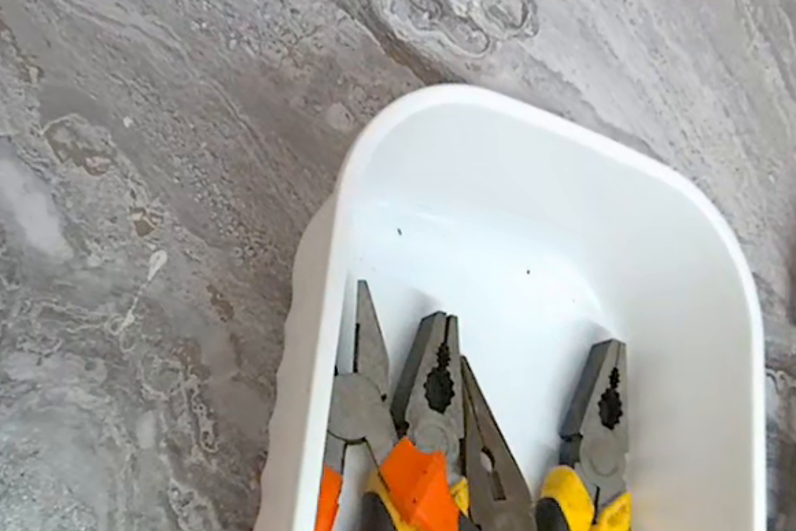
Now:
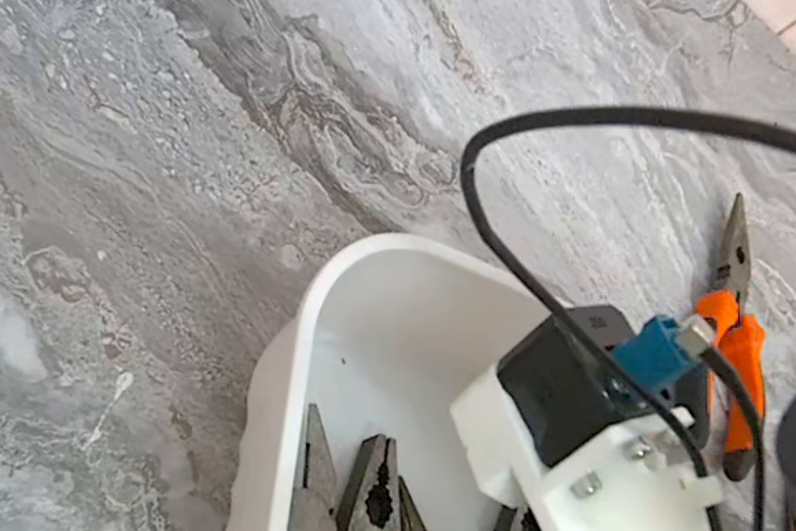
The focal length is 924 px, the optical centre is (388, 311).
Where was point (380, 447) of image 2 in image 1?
[441, 326]
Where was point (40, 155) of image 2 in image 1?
[55, 12]
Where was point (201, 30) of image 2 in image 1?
out of view
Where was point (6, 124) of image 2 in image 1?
out of view
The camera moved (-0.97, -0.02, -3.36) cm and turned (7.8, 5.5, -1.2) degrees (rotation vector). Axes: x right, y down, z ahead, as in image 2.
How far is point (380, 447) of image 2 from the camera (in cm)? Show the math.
Same point in image 1: (441, 326)
Lens distortion: small, but non-square pixels can throw off triangulation
Depth ≈ 34.2 cm
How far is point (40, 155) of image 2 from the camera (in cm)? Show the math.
Same point in image 1: (55, 12)
Lens distortion: small, but non-square pixels can throw off triangulation
Depth ≈ 32.4 cm
